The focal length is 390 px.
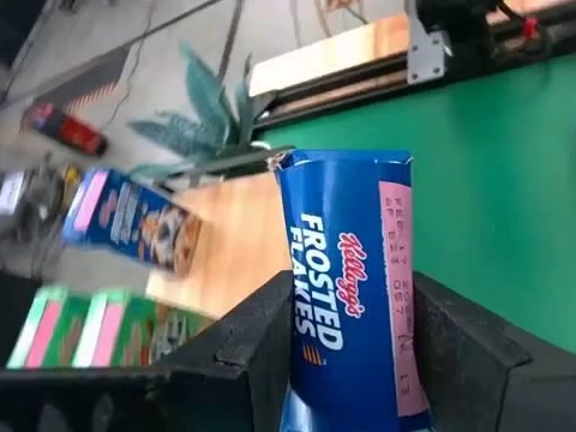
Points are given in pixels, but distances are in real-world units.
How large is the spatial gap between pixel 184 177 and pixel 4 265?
2866 millimetres

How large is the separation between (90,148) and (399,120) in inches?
97.50

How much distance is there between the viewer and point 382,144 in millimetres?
548

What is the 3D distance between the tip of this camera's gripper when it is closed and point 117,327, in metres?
0.22

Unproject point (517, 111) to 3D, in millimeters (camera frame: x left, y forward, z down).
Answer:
(-285, 461, -130)

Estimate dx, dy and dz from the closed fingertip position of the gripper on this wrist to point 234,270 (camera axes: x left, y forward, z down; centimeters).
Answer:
(7.2, 29.4, 3.6)

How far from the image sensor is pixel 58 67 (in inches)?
149.36

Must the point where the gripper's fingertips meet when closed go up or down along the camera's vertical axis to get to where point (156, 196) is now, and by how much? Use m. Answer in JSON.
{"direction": "up", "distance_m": 0.040}

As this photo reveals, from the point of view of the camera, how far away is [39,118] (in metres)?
2.46

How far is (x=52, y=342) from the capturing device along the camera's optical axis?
12.12 inches

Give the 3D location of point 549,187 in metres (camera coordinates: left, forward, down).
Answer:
(-0.287, 0.405, -0.031)

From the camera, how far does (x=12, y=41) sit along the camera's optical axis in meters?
4.11

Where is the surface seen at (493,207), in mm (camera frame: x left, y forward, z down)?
(-236, 429, -10)

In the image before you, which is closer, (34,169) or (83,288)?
(83,288)

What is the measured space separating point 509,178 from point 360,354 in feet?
1.41

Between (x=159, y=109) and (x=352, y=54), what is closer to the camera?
(x=352, y=54)

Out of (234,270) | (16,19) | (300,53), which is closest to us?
(234,270)

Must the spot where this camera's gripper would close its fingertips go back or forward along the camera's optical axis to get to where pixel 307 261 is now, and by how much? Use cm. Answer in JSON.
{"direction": "back", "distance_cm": 1.8}

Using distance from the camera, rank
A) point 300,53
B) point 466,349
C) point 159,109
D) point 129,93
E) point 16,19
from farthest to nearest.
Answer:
point 16,19 > point 129,93 > point 159,109 > point 300,53 > point 466,349

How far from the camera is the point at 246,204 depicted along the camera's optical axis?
433 mm

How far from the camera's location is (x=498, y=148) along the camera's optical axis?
455 mm

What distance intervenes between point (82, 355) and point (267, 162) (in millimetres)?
270

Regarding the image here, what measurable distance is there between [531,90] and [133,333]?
509 millimetres

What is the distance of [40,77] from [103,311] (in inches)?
177.80

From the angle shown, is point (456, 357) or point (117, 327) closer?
point (456, 357)

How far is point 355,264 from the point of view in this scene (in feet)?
0.28

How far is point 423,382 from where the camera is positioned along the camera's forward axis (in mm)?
88
